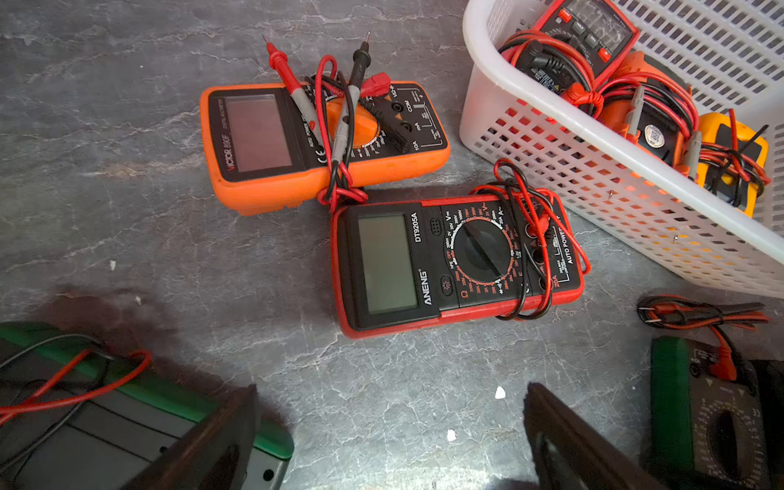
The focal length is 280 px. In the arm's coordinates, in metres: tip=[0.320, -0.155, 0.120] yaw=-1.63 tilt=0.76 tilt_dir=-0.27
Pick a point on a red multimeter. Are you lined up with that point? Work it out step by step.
Red multimeter: pixel (444, 263)
Spot straight below the gripper: (359, 360)
Gap right in the image ≈ 0.056 m
Gap up in the image ≈ 0.062 m
Image right, in the arm's axes = (cos(yaw), sin(yaw)) = (cos(-1.63), sin(-1.63)) = (-0.059, -0.998)
Image up, in the arm's axes = (-sin(yaw), cos(yaw)) = (0.998, -0.059)
Move = gap right * image right + gap up * image up = 0.056 * (-0.059, -0.998) + 0.062 * (0.998, -0.059) = (0.059, -0.060) m
Goal = tip + move = (0.320, -0.155) + (0.059, -0.060) = (0.379, -0.215) m
Distance to move = sqrt(0.059^2 + (-0.060)^2) = 0.084 m
Lined up (within 0.02 m)? 0.084 >= 0.02, so no
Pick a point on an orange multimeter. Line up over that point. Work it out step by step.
Orange multimeter: pixel (263, 168)
Spot straight below the gripper: (359, 360)
Gap right in the image ≈ -0.067 m
Gap up in the image ≈ 0.110 m
Image right, in the arm's axes = (cos(yaw), sin(yaw)) = (cos(-1.63), sin(-1.63)) = (-0.059, -0.998)
Image up, in the arm's axes = (-sin(yaw), cos(yaw)) = (0.998, -0.059)
Move = gap right * image right + gap up * image up = -0.067 * (-0.059, -0.998) + 0.110 * (0.998, -0.059) = (0.114, 0.060) m
Goal = tip + move = (0.320, -0.155) + (0.114, 0.060) = (0.434, -0.095) m
Distance to move = sqrt(0.114^2 + 0.060^2) = 0.129 m
Already lined up (within 0.02 m)? 0.129 >= 0.02, so no
